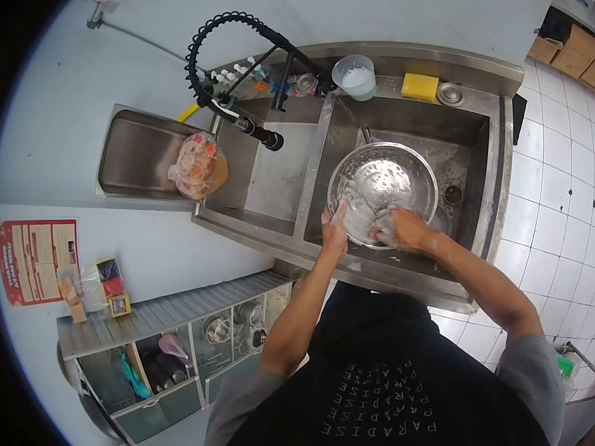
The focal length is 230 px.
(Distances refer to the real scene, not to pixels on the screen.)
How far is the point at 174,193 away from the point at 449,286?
117.7 cm

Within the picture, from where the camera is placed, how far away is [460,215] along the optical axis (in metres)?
0.72

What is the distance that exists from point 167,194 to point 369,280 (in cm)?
97.2

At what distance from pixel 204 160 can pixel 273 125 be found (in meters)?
0.47

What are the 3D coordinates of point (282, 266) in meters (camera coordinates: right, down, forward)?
(-0.143, 0.395, 2.053)

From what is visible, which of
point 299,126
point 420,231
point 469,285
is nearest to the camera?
point 469,285

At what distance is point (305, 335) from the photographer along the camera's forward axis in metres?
0.43

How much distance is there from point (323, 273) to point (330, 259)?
31 mm

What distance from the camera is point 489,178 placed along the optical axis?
448mm

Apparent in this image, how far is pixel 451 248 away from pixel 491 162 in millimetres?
340

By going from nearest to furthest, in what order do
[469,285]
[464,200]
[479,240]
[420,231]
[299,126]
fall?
[469,285] → [420,231] → [479,240] → [464,200] → [299,126]

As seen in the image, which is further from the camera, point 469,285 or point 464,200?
point 464,200

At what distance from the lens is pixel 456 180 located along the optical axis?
0.74 metres

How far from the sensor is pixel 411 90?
0.53 m

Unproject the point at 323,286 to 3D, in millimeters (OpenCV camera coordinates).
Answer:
(52, 134, 469)

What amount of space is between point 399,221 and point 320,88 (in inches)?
18.54

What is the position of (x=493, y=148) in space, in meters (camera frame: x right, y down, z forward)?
(0.535, -0.213, 0.434)

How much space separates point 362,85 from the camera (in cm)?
57.7

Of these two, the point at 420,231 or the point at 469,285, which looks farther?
the point at 420,231

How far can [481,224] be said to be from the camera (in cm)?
46.3

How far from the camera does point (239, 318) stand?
1425 millimetres

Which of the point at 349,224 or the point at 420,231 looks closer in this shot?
the point at 420,231

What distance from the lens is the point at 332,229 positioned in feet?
1.54
